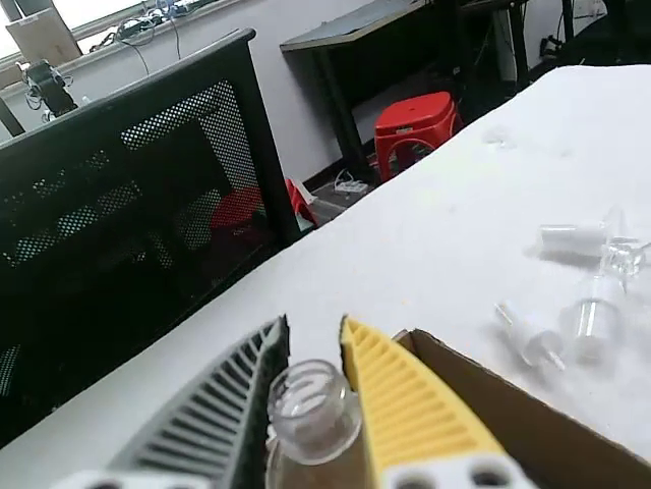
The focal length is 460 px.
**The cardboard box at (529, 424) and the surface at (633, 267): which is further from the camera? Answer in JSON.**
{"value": "surface at (633, 267)"}

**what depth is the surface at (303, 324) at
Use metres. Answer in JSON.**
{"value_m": 0.371}

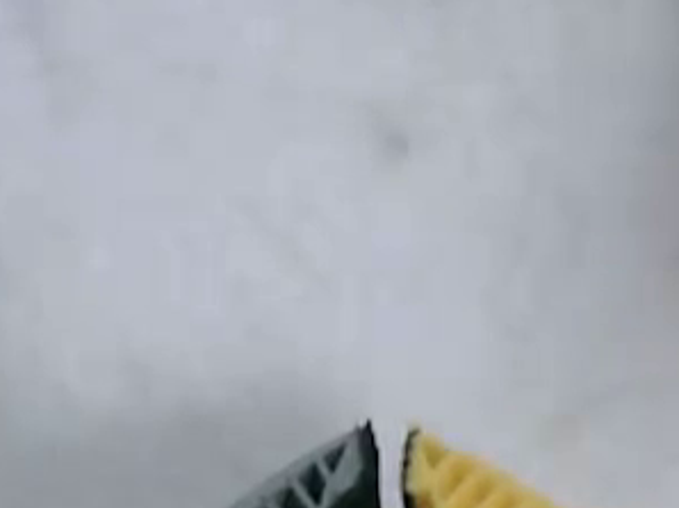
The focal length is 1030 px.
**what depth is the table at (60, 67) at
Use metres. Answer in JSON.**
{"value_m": 0.167}

